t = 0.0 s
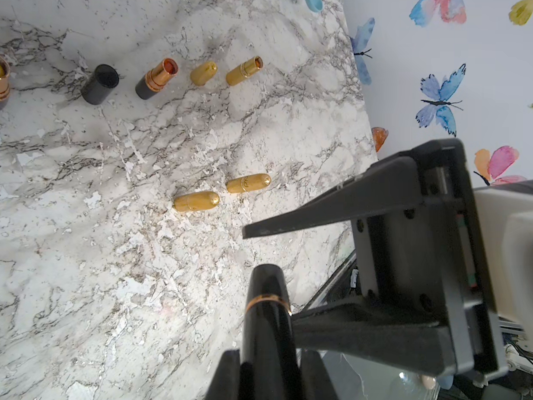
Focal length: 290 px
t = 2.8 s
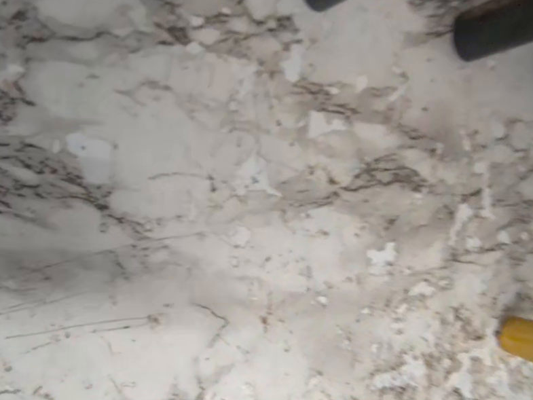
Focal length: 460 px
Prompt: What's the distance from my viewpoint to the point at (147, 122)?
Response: 15.7 cm.

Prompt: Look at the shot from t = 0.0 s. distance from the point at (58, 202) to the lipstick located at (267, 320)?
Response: 24.2 cm.

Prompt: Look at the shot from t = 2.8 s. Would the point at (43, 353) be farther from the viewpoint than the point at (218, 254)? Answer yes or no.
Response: No.

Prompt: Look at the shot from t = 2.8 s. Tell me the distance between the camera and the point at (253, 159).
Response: 17.4 cm.

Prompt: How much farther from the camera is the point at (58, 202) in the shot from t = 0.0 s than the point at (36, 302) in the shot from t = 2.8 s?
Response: 11.6 cm.

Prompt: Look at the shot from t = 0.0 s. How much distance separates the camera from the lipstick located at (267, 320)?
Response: 10.9 cm.

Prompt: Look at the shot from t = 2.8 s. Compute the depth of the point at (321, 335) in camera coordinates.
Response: 18.9 cm.

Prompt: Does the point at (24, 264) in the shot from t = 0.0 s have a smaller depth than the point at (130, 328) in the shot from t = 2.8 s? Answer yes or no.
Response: No.

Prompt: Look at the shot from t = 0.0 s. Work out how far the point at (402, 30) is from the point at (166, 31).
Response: 56.0 cm.

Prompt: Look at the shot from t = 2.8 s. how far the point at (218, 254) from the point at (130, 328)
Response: 4.1 cm.

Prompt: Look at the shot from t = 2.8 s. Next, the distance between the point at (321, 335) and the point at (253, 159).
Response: 7.4 cm.

